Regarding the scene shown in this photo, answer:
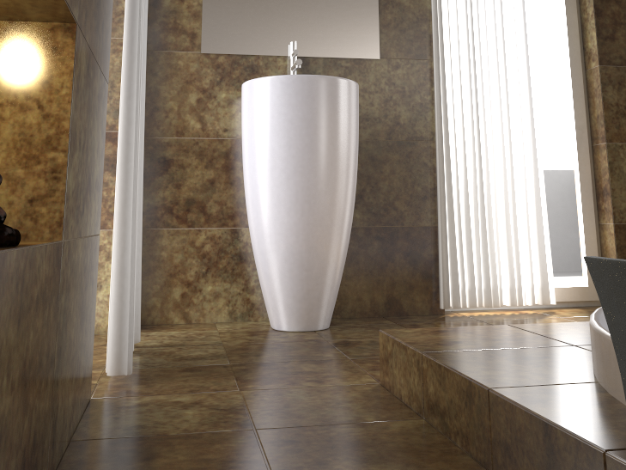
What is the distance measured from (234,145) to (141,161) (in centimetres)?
68

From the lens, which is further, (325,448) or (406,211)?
(406,211)

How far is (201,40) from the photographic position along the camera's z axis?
3.01 metres

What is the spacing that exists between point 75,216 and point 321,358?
1073 millimetres

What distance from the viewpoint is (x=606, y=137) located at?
334 cm

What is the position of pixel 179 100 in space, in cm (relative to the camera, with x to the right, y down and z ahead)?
(-55, -54, 300)

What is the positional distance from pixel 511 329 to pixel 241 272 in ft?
4.58

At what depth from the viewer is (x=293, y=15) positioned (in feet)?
10.1

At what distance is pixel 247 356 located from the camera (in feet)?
7.59

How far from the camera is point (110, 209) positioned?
277 centimetres

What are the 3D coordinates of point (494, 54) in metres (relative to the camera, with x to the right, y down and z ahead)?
(0.81, -0.78, 3.20)

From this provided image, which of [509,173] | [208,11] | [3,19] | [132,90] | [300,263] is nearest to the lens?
[3,19]

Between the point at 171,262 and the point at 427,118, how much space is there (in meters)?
1.22

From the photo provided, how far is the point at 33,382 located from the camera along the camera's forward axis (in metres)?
1.05

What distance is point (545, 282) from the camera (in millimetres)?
3217

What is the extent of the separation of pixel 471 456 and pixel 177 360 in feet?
3.65

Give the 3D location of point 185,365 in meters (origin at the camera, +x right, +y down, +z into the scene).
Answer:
(-0.35, 0.34, 2.18)

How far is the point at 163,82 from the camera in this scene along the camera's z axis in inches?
118

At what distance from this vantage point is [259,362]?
7.27ft

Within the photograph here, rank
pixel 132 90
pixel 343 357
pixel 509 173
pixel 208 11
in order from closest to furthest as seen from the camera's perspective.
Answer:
pixel 132 90
pixel 343 357
pixel 208 11
pixel 509 173

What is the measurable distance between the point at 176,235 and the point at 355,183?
746 millimetres

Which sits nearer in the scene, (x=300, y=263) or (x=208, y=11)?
(x=300, y=263)
